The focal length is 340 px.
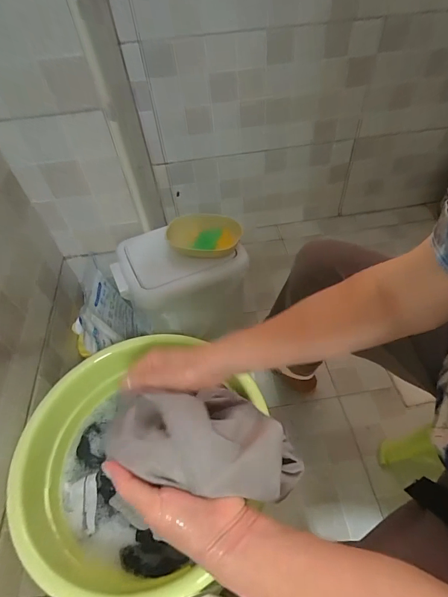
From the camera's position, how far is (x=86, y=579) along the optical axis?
16.01 inches

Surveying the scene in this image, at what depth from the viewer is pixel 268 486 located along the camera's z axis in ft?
1.07

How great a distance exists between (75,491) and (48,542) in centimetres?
9.9

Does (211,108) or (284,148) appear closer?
(211,108)

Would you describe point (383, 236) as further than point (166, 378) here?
Yes

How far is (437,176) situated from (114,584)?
143.6 cm

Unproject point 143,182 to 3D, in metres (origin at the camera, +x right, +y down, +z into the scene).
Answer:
(-0.253, -0.366, 1.071)

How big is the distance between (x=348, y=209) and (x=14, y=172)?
106.9 centimetres

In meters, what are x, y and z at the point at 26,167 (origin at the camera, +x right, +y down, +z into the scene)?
(-0.352, -0.233, 0.614)

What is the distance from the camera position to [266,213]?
4.044 feet

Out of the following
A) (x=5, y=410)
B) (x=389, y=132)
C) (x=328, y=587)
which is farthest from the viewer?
(x=389, y=132)

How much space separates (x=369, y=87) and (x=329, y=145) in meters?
0.18

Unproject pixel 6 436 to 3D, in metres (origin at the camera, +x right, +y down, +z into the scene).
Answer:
(-0.306, 0.194, 0.483)

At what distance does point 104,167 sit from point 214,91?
427 mm

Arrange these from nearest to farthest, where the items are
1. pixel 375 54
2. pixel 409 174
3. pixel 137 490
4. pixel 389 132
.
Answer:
1. pixel 137 490
2. pixel 375 54
3. pixel 389 132
4. pixel 409 174

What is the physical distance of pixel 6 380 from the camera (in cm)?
51.0

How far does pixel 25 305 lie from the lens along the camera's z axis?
0.59 m

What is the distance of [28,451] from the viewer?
0.50 metres

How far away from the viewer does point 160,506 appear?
27.5cm

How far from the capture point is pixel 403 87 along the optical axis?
3.191ft

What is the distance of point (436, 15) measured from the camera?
0.85 metres

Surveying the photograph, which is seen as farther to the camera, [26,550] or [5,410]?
[5,410]

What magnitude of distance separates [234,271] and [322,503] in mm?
524
